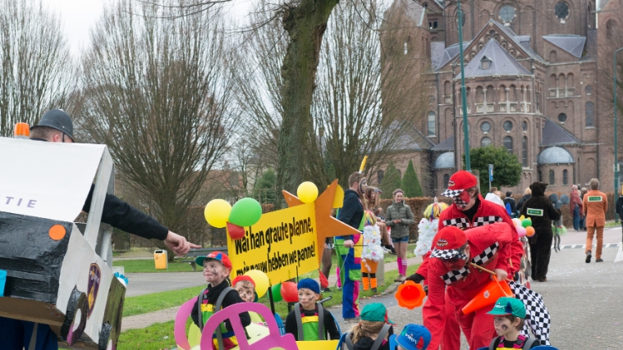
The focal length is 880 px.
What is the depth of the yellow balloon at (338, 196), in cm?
975.8
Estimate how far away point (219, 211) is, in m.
7.133
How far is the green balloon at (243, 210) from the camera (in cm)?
720.5
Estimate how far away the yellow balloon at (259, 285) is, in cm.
760.9
